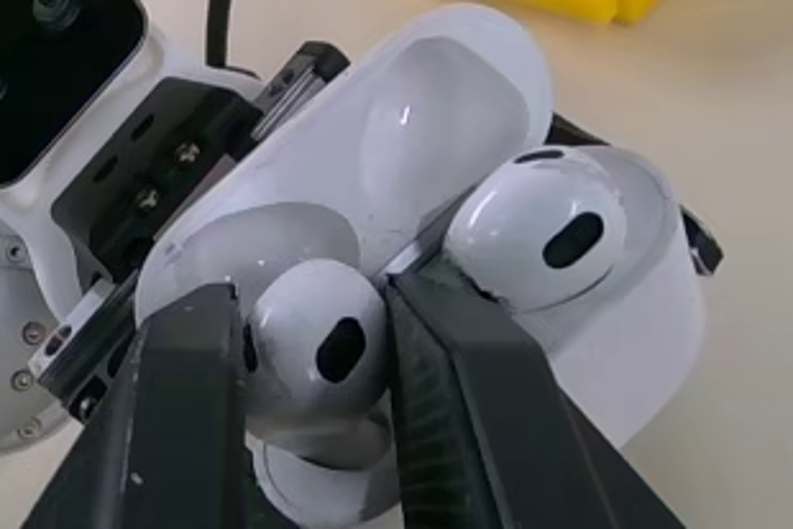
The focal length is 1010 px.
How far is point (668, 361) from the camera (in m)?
0.123
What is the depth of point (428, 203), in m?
0.121
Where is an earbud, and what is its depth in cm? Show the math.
Pixel: (535, 236)
Opposite edges: (488, 176), (595, 282)
Size in the image = sqrt((595 - 488)^2 + (282 - 176)^2) = 151 px
Physical size: about 1.7 cm
Distance = focal length * physical size / size in the image = 1010 * 1.7 / 151 = 11.4 cm
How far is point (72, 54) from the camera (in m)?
0.169
